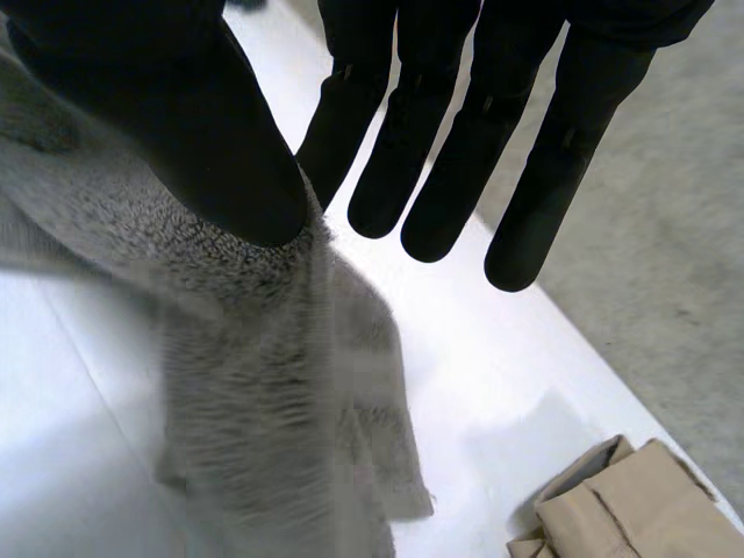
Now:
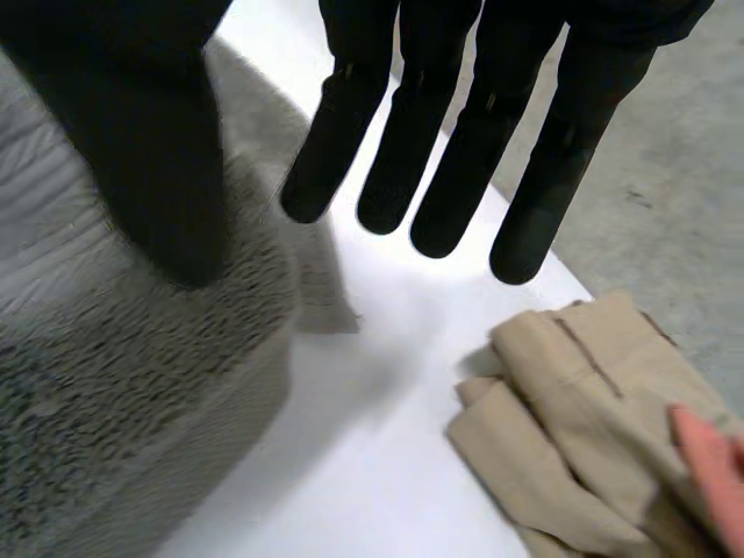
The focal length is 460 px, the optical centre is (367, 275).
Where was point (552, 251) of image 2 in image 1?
[601, 355]
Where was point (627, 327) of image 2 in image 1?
[661, 481]
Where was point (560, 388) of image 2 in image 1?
out of view
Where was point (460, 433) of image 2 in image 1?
out of view
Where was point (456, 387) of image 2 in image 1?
[508, 545]
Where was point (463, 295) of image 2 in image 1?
[514, 441]
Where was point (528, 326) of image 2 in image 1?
[567, 506]
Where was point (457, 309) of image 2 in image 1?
[509, 459]
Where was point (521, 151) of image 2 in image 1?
[571, 263]
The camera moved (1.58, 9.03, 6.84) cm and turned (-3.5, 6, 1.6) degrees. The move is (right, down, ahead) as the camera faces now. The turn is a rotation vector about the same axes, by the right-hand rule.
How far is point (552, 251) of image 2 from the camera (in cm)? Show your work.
In image 1: (601, 355)
Lens distortion: small
Without the rotation = (601, 355) rotated by (3.5, -6, -1.6) degrees = (543, 318)
Parallax in y = 318 - 251 = 67 px
Pixels from centre = 318 - 275 = 43 px
Depth = (focal length · move down - pixels from centre · move ahead) / parallax = (460 · 9.03 - 43 · 6.84) / 67 = (4153.8 - 294.12) / 67 = 3859.68 / 67 = 57.6 cm
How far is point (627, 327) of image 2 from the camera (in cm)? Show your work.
In image 1: (661, 481)
Lens distortion: small
Without the rotation = (661, 481) rotated by (3.5, -6, -1.6) degrees = (596, 431)
Parallax in y = 431 - 327 = 104 px
Pixels from centre = 431 - 275 = 156 px
Depth = (focal length · move down - pixels from centre · move ahead) / parallax = (460 · 9.03 - 156 · 6.84) / 104 = (4153.8 - 1067.04) / 104 = 3086.76 / 104 = 29.7 cm
